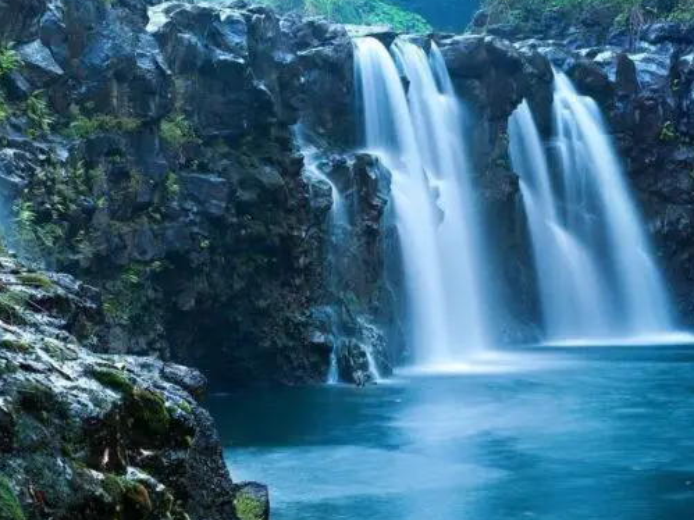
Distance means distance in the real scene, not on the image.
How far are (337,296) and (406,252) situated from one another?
2.71 m

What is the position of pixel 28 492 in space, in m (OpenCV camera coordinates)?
(-0.99, 0.72, 3.50)

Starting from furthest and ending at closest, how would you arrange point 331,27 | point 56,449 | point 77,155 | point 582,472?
point 331,27 → point 77,155 → point 582,472 → point 56,449

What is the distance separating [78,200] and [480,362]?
368 inches

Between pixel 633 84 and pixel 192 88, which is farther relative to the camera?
pixel 633 84

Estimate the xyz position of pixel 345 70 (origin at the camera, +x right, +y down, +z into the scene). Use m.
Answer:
(-0.04, -3.67, 22.52)

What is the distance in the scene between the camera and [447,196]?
24.3m

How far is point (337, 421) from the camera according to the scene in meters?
16.6

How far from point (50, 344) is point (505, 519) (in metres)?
8.06

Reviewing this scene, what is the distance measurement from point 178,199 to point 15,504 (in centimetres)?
1518

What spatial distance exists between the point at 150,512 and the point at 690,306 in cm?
2410

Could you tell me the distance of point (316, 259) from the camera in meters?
20.2

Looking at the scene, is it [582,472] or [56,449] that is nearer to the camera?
[56,449]

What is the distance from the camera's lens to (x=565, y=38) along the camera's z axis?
28868mm

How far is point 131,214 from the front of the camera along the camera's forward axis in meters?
17.7

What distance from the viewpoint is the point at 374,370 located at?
20818 mm

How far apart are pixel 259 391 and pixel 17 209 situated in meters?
6.04

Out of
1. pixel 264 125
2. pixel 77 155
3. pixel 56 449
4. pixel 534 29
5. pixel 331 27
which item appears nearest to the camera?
pixel 56 449

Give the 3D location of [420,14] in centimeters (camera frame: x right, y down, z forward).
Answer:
(310, -1050, 5026)

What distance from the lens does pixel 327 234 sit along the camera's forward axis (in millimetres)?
20940

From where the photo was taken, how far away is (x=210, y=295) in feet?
62.8

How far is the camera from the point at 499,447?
49.5 feet

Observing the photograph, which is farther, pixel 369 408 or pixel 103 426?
pixel 369 408
